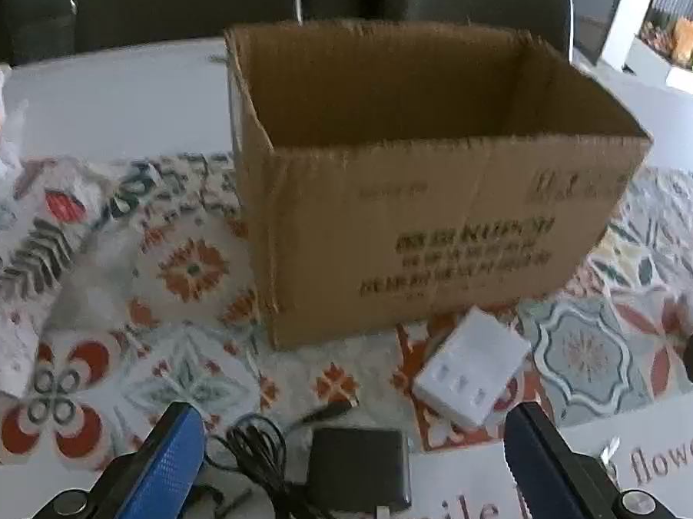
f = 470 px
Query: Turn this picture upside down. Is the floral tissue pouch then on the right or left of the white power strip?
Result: right
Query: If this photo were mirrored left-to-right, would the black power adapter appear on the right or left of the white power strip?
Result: right
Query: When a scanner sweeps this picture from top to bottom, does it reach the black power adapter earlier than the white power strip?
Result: no
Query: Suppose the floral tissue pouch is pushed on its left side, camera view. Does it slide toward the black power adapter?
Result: yes
